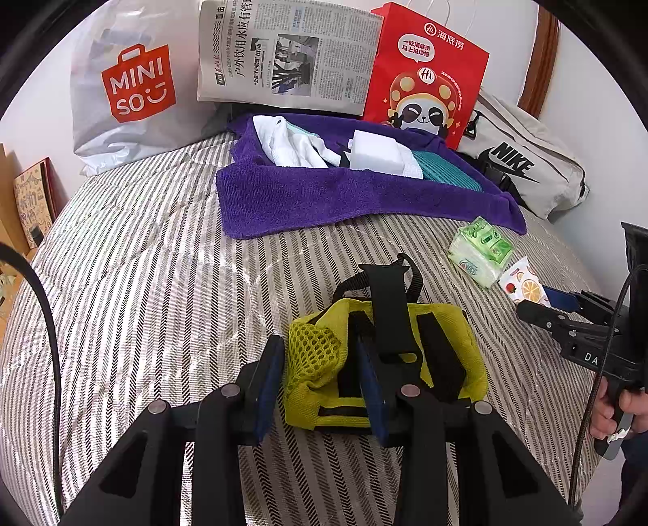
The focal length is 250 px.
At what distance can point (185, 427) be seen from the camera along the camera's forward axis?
6.0 centimetres

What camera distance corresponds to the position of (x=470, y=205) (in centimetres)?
24.0

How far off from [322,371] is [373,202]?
0.482 ft

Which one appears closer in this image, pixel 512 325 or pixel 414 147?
pixel 512 325

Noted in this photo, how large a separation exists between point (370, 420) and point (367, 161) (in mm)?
211

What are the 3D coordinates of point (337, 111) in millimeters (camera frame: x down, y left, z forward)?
(-267, -27, 326)

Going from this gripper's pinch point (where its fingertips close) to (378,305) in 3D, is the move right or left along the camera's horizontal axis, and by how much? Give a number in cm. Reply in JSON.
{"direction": "right", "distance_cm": 3.1}

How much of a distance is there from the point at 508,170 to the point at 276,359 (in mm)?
542

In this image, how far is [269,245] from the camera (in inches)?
6.80

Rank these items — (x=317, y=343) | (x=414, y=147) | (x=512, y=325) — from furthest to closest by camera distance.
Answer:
(x=414, y=147) > (x=512, y=325) > (x=317, y=343)

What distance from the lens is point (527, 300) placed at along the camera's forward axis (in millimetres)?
163

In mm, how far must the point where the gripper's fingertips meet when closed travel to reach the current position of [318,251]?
73

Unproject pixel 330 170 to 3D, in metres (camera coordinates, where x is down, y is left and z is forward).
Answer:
(-0.087, -0.008, 0.184)

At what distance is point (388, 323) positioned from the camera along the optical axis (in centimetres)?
11.9

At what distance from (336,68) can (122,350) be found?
0.419 m

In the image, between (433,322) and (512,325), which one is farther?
(512,325)

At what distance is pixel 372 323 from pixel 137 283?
150 millimetres

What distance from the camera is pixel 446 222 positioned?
239 mm

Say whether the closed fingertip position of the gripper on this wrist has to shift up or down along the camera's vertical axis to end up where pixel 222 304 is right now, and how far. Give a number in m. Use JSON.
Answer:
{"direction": "up", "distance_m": 0.021}

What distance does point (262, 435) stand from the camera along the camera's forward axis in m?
0.066

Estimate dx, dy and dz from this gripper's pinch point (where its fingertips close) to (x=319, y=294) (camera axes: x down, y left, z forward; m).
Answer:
(-0.027, 0.000, 0.022)

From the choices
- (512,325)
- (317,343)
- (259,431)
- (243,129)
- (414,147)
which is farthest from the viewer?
(414,147)

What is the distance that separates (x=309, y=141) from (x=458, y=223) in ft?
0.610

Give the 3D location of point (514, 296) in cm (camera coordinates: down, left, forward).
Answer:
(1.5, -18.4, 18.3)

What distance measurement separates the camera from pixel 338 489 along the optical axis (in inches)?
3.24

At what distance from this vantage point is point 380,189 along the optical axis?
0.652 ft

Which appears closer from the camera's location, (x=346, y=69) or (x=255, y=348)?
(x=255, y=348)
